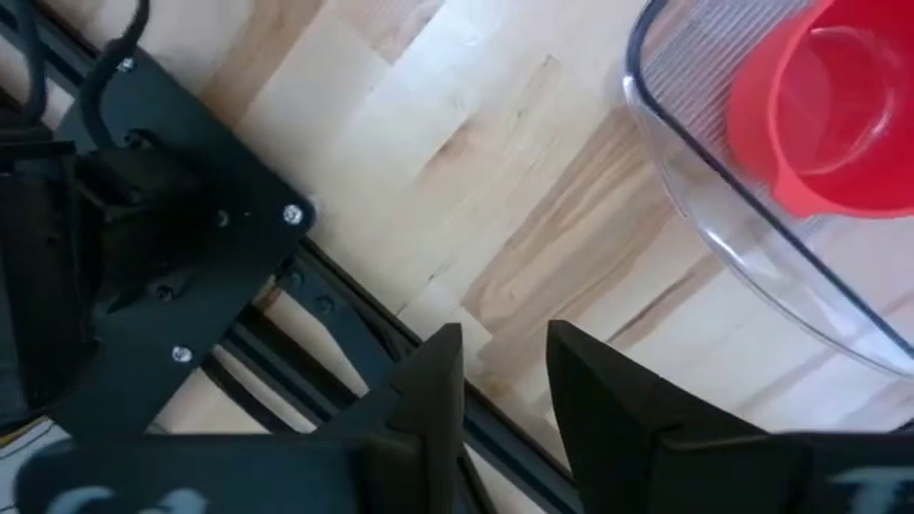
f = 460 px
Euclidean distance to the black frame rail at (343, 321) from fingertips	141 mm
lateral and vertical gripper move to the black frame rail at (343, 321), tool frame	70 mm left; 52 mm down
